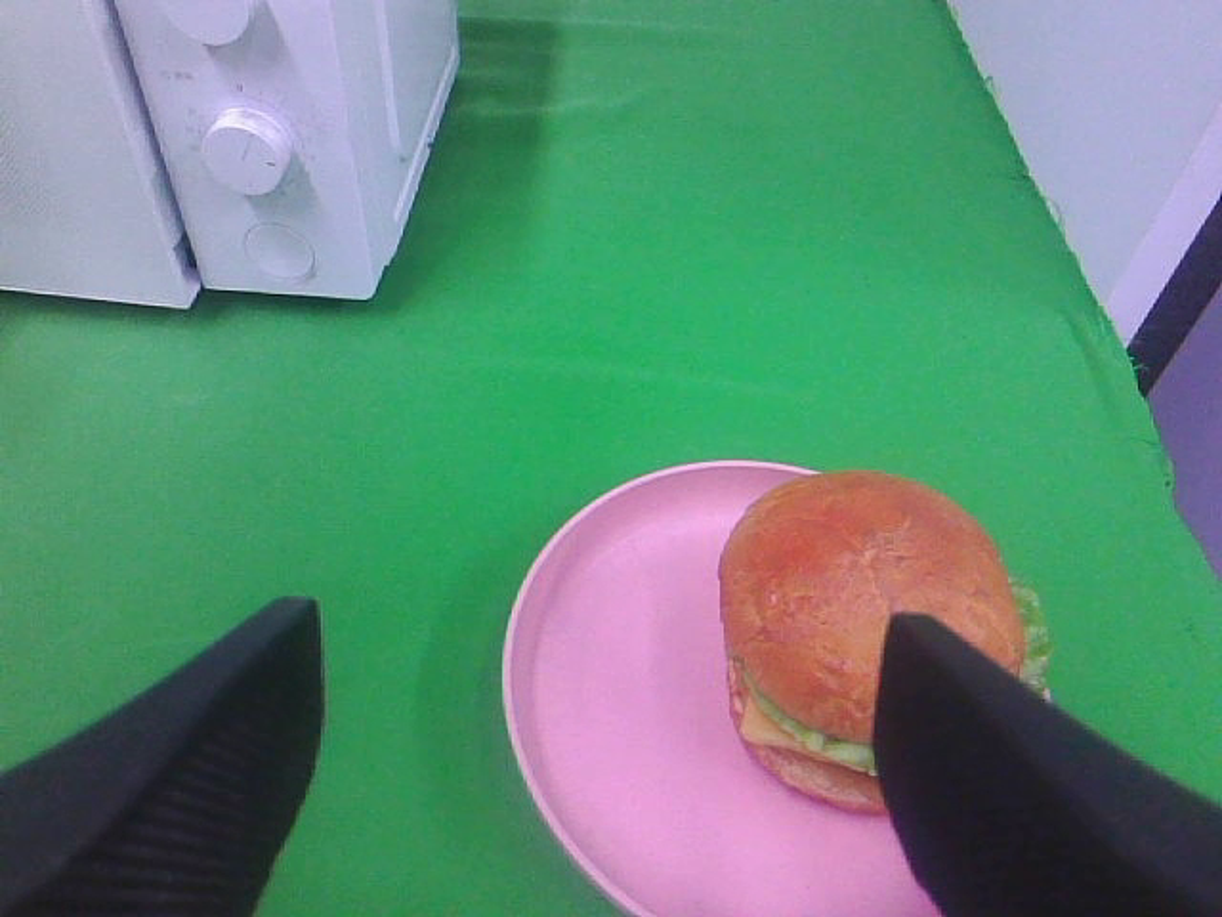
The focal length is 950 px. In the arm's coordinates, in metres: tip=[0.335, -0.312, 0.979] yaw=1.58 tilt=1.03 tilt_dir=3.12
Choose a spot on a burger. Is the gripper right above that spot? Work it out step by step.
Burger: pixel (860, 612)
Where the gripper would land: below the picture
Offset right in the picture ≈ 0.093 m
Offset up in the picture ≈ 0.092 m
Picture right, in the arm's axes = (cos(yaw), sin(yaw)) = (cos(1.58), sin(1.58)) = (-0.009, 1.000)
Picture up, in the arm's axes = (-sin(yaw), cos(yaw)) = (-1.000, -0.009)
Move = offset right × picture right + offset up × picture up = 0.093 × (-0.009, 1.000) + 0.092 × (-1.000, -0.009) = (-0.093, 0.092) m
Target = tip + move = (0.335, -0.312) + (-0.093, 0.092) = (0.242, -0.220) m
Distance to move = √((-0.093)² + 0.092²) = 0.131 m
Lined up (within 0.02 m)? 0.131 ≥ 0.02, so no
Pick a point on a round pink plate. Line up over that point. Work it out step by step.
Round pink plate: pixel (611, 726)
Where the gripper would land: below the picture
Offset right in the picture ≈ 0.020 m
Offset up in the picture ≈ 0.086 m
Picture right, in the arm's axes = (cos(yaw), sin(yaw)) = (cos(1.58), sin(1.58)) = (-0.009, 1.000)
Picture up, in the arm's axes = (-sin(yaw), cos(yaw)) = (-1.000, -0.009)
Move = offset right × picture right + offset up × picture up = 0.020 × (-0.009, 1.000) + 0.086 × (-1.000, -0.009) = (-0.086, 0.019) m
Target = tip + move = (0.335, -0.312) + (-0.086, 0.019) = (0.249, -0.293) m
Distance to move = √((-0.086)² + 0.019²) = 0.088 m
Lined up before the move (within 0.02 m)? 0.088 ≥ 0.02, so no
